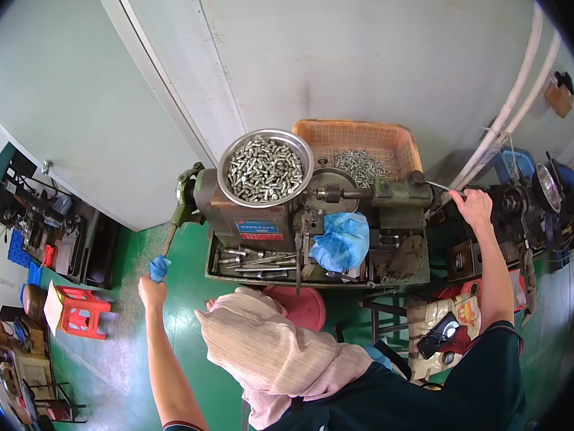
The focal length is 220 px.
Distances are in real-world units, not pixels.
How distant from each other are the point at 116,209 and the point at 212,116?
38.18 inches

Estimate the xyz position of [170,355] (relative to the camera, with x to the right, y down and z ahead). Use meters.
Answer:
(-0.210, 0.258, 0.301)

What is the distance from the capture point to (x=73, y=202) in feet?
4.767

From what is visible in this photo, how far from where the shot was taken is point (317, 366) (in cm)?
34.6

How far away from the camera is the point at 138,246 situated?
4.955 ft

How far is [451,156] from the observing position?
949 millimetres

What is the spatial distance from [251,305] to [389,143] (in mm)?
692

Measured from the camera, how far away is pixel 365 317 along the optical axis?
3.837 feet

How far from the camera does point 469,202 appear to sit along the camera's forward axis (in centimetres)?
35.4

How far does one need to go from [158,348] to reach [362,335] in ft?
3.627

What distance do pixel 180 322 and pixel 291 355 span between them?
1274mm

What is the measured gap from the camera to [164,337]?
32.6cm

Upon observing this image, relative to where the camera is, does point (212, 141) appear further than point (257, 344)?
Yes

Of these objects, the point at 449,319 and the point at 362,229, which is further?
the point at 449,319

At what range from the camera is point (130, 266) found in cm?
146.8

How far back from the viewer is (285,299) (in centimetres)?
92.0

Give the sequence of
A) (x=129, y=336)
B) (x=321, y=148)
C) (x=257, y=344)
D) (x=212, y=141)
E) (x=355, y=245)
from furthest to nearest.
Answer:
(x=129, y=336) > (x=212, y=141) > (x=321, y=148) > (x=355, y=245) > (x=257, y=344)

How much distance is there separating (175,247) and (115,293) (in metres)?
0.770

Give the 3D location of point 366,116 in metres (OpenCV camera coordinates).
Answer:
(0.324, -0.392, 0.779)

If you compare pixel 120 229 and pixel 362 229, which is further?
pixel 120 229

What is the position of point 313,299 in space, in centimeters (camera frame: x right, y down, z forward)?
(11.4, 35.7, 89.1)

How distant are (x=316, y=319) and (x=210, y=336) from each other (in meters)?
0.590

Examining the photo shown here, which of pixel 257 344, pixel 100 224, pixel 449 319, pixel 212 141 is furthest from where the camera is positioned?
pixel 100 224
